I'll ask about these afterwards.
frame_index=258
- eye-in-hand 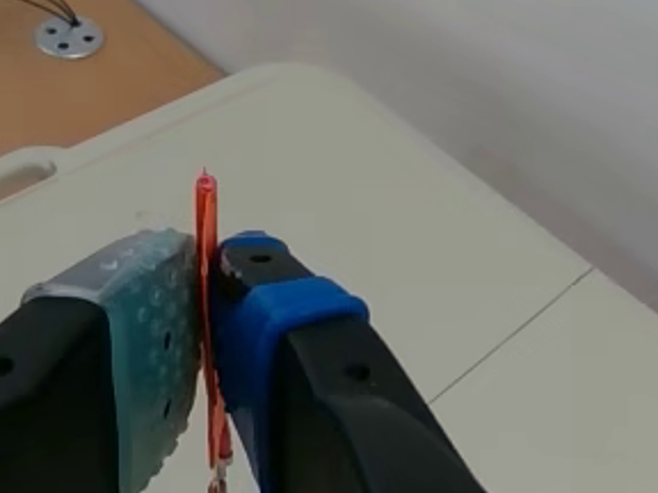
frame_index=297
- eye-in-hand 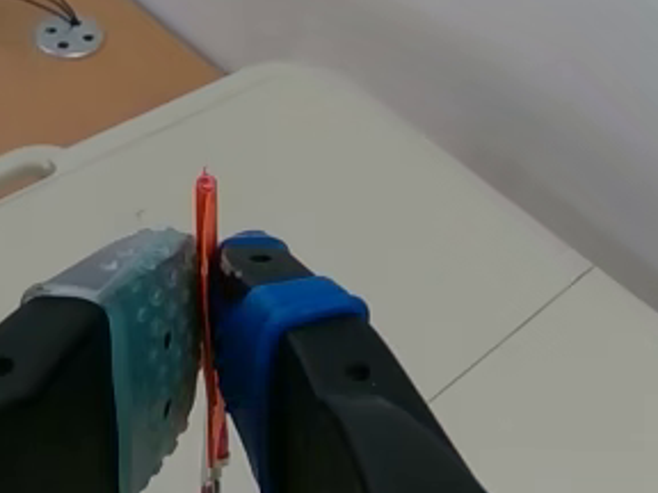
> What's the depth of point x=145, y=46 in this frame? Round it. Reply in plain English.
Estimated at 99 cm.
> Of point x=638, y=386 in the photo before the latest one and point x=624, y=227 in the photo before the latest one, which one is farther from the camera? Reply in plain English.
I think point x=624, y=227 in the photo before the latest one.
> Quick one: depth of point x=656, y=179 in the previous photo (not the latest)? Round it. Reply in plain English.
Approximately 67 cm.
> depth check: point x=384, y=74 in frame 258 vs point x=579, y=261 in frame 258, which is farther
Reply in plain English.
Point x=384, y=74 in frame 258 is further.
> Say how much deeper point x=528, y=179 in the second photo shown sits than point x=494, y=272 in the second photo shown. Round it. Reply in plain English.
Looks like 20 cm.
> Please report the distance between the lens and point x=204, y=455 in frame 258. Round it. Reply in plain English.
About 44 cm from the camera.
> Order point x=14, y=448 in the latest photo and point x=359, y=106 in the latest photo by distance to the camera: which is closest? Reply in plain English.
Point x=14, y=448 in the latest photo.
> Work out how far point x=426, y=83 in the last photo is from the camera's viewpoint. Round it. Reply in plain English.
Looks like 79 cm.
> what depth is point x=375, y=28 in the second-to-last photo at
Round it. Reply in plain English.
I'd estimate 80 cm.
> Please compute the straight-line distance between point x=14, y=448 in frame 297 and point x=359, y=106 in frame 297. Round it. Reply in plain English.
57 cm
